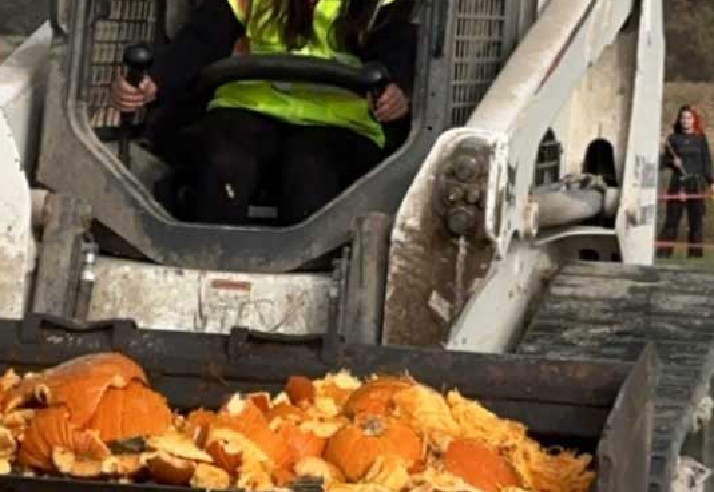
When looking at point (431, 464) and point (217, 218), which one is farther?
point (217, 218)

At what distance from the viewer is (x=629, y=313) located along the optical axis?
836 cm

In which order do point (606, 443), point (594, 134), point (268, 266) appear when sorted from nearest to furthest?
point (606, 443), point (268, 266), point (594, 134)

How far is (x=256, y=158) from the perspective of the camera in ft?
26.8

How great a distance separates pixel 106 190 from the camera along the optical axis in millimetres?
7987

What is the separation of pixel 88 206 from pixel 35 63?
0.66 metres

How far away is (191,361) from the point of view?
23.6 ft

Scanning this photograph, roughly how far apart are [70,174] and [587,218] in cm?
183

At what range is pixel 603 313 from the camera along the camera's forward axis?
8336 mm

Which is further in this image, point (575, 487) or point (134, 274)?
point (134, 274)

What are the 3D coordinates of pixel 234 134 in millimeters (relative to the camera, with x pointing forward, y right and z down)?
(8206, -353, -322)

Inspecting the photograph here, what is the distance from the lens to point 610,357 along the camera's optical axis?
8.01 meters

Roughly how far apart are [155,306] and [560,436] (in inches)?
56.4

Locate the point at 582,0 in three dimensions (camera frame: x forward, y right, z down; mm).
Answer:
(8653, 683, -744)

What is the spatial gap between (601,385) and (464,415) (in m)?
0.36

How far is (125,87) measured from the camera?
8.43 m

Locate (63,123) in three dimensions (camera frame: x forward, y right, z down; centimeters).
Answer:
(813, -84, -35)

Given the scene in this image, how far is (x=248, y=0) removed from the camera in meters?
8.55

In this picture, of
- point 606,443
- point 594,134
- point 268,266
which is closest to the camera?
point 606,443

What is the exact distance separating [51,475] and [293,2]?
8.01 feet

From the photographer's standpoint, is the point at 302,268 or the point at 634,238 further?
the point at 634,238

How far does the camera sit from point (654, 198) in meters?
9.80

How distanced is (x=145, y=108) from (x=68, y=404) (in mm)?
2077
